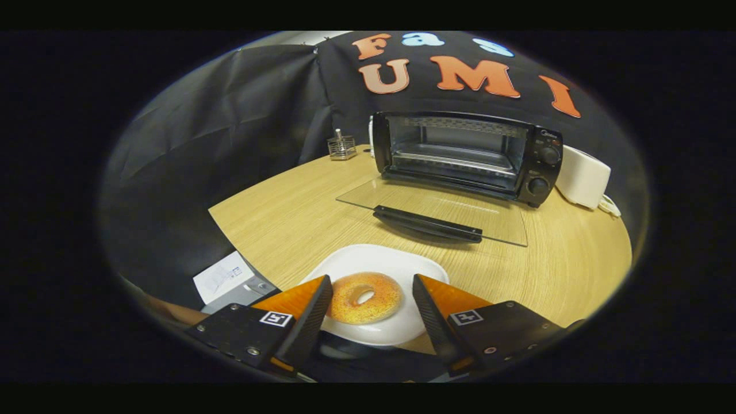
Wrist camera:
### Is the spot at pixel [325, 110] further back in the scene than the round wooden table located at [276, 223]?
yes

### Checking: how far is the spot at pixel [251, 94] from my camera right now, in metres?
Maybe 0.579 metres.

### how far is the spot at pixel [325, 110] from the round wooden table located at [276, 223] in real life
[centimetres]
Close to 97.7 centimetres.

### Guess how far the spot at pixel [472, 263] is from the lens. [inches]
Depth: 7.8 inches.

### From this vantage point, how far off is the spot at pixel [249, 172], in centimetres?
The depth is 78.0 centimetres.

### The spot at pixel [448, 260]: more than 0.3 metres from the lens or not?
no

